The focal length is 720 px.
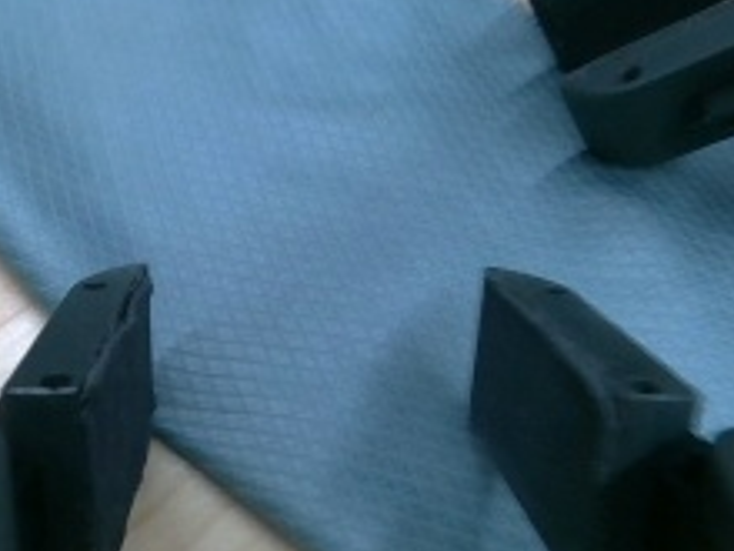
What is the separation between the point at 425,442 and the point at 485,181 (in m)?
0.053

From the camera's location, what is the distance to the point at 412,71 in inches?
5.92

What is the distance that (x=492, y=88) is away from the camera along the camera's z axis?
15.2 cm

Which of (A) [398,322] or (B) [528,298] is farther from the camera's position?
(A) [398,322]

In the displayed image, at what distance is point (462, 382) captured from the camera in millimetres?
116

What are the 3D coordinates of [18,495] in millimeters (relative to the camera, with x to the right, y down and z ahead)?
(-33, 21, 64)

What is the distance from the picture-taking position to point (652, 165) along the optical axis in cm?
14.7

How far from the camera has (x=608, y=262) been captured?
13.5 centimetres

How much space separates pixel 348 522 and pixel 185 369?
0.109 feet

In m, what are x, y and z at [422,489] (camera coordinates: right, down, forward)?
(0.007, 0.031, 0.106)

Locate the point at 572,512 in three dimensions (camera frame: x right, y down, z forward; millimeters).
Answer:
(20, 24, 77)

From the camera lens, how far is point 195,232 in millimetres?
122

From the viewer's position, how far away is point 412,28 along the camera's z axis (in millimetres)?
157

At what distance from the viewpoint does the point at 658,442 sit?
7.1 centimetres

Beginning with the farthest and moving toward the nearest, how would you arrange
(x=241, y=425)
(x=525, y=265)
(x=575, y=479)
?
(x=525, y=265) > (x=241, y=425) > (x=575, y=479)

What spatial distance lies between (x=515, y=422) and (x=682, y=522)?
2.1 cm

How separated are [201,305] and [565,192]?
71 mm

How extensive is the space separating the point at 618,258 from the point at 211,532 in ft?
0.276

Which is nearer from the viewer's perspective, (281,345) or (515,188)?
(281,345)

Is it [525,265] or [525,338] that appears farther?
[525,265]

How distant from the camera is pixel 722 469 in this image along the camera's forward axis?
6.7 centimetres

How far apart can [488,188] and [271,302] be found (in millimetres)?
47

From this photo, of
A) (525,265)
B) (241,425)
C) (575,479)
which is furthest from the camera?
(525,265)
